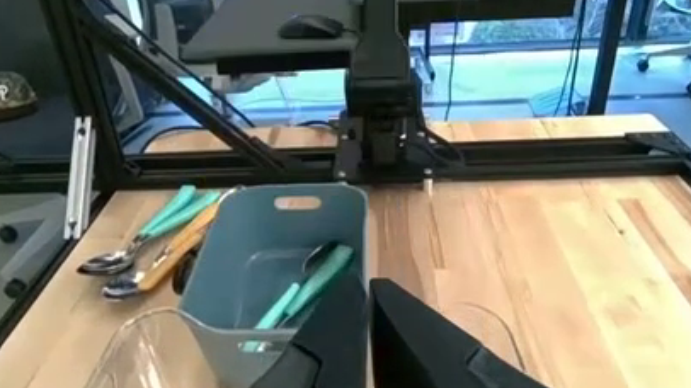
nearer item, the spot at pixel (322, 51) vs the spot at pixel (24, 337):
spot at pixel (24, 337)
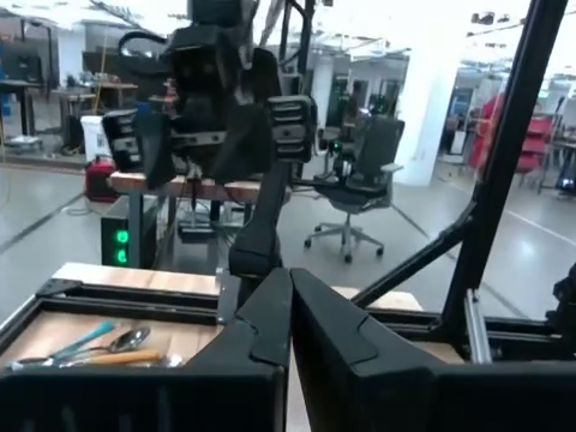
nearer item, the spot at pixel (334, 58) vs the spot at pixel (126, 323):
spot at pixel (126, 323)
